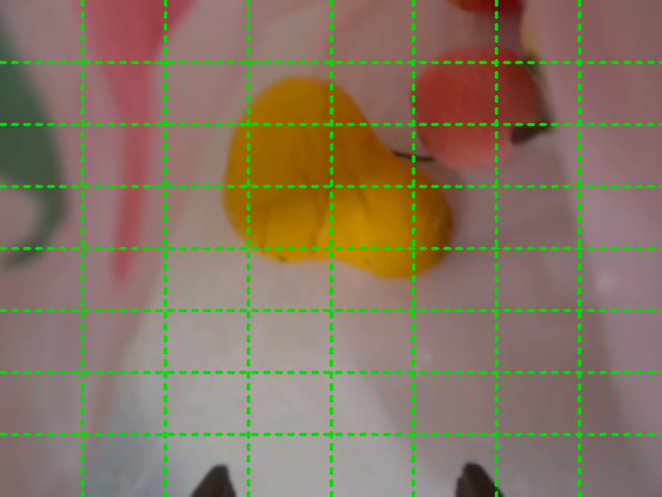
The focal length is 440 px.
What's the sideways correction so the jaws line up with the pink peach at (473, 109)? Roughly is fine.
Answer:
0.04 m to the right
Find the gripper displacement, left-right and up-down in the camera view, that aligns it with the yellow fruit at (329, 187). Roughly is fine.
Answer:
0.00 m to the left; 0.04 m up
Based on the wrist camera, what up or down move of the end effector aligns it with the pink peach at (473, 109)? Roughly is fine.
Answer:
0.06 m up
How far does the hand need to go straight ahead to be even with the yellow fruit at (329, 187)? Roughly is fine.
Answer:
around 0.08 m
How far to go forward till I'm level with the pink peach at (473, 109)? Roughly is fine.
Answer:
around 0.08 m
